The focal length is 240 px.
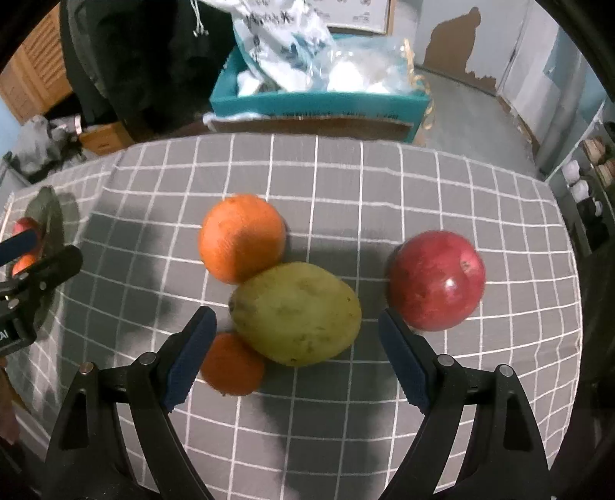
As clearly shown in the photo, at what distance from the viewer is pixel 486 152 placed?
0.711 meters

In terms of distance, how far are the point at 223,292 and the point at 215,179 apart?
10.9 cm

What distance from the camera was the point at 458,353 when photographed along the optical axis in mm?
152

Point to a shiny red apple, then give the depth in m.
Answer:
(436,280), 0.121 m

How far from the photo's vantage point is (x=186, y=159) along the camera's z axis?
0.218 meters

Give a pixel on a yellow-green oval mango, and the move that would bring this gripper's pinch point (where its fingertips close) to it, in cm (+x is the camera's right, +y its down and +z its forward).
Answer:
(296,314), offset (-0.2, -0.3, -1.1)

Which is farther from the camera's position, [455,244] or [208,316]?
[455,244]

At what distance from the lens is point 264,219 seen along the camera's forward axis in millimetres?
148

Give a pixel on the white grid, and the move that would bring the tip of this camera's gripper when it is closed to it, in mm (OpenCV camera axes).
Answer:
(346, 180), offset (42, -97, 71)

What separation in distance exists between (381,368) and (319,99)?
0.343 meters

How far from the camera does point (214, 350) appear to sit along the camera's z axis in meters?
0.132

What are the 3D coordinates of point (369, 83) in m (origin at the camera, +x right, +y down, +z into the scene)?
(0.119, -0.273, 0.309)

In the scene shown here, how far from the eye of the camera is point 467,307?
11.5 cm

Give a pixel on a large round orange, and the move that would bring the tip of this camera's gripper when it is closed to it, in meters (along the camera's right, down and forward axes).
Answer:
(241, 239), offset (-0.035, -0.043, 0.013)

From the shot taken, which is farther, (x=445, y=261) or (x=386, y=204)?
(x=386, y=204)

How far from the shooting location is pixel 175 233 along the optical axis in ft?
0.657

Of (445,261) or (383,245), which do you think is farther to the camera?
(383,245)

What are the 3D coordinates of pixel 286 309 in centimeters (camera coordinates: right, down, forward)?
(-0.6, 3.1, 11.9)

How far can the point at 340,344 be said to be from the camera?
0.125 m

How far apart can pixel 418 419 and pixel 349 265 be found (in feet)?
0.473

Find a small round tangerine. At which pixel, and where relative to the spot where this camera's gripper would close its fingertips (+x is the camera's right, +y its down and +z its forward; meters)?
[230, 365], offset (-0.042, 0.034, -0.002)

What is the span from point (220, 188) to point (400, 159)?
0.172 meters
